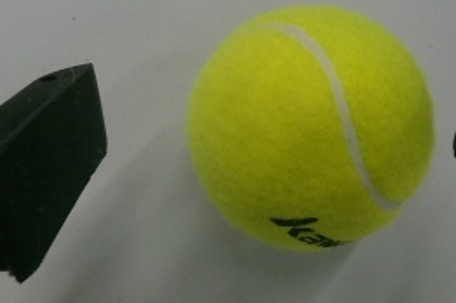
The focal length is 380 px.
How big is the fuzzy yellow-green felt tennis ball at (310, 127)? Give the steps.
Physical size ≈ 5.7 cm
Edge pixels: (188, 127), (432, 127)
Size in pixels = 432 − 188 = 244 px
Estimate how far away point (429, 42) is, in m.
0.159
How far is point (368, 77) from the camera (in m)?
0.078
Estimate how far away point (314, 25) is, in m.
0.083
